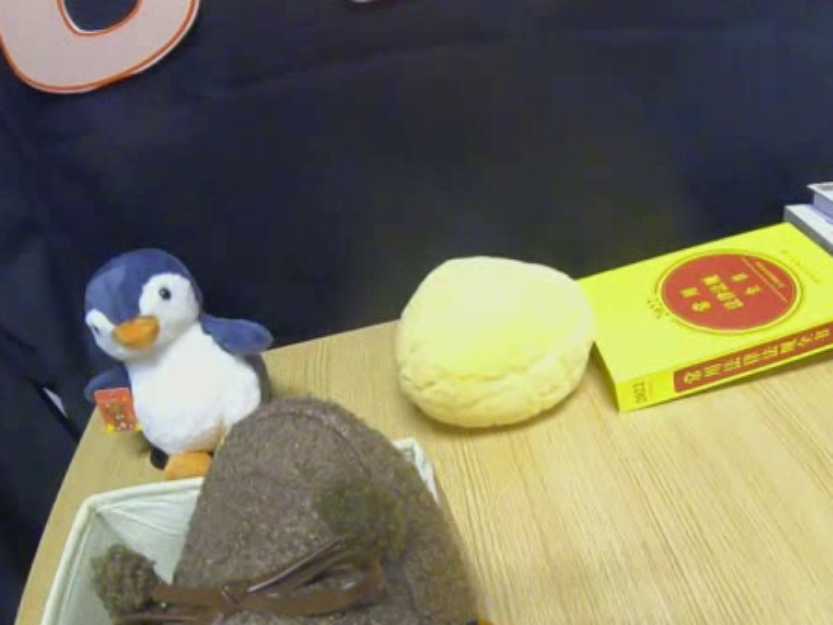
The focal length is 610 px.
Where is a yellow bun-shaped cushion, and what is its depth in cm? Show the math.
Pixel: (496, 318)
Endpoints: (397, 343), (590, 343)
Apparent span = 590 − 397 = 193 px
Physical span ≈ 14.8 cm
Depth = focal length × physical span ÷ apparent span = 610 × 14.8 ÷ 193 = 46.8 cm
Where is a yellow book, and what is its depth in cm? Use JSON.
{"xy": [752, 299], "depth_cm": 49.4}
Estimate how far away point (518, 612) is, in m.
0.359
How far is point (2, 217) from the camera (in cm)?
62.1
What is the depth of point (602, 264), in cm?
71.4
